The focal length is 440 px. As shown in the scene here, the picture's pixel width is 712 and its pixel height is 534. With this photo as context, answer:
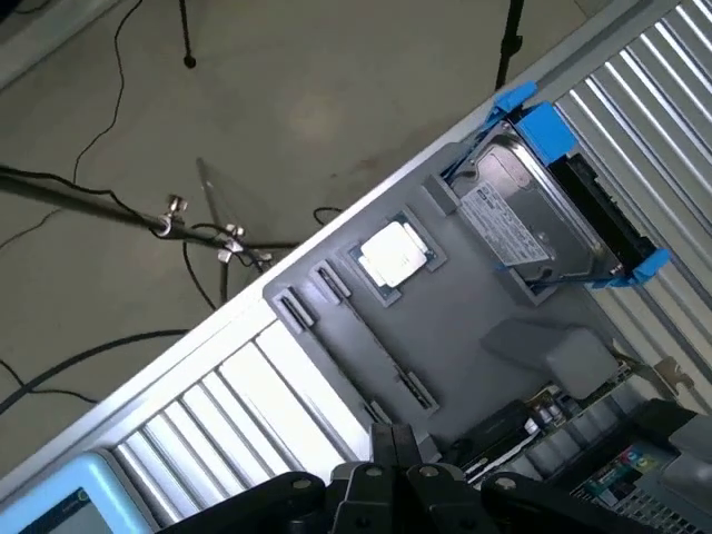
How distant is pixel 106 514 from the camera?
1.065ft

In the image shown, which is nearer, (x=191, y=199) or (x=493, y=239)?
(x=493, y=239)

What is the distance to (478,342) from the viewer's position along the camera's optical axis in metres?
0.355

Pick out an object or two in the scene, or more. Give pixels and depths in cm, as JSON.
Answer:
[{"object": "grey tray", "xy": [467, 323], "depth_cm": 35.6}, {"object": "hard drive", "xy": [523, 213], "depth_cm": 25.1}, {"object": "processor chip", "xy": [392, 254], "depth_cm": 34.5}]

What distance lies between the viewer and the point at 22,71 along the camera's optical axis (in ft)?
4.169

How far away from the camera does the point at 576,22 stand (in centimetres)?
125.6

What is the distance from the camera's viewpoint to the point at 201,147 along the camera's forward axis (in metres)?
1.252

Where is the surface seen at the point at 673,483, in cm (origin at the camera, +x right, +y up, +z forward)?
(21.2, -14.1, 28.8)

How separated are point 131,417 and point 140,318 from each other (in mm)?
968

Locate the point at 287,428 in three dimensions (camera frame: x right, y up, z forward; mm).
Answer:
(-56, -131, 365)

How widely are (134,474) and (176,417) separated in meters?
0.058

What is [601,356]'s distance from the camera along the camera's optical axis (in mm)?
219

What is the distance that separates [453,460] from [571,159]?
0.207 m

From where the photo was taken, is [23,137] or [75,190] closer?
[75,190]

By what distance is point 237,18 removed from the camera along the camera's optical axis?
4.191 feet

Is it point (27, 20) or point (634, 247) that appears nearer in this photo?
point (634, 247)

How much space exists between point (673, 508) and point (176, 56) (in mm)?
1460

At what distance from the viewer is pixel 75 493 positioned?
32.8 cm
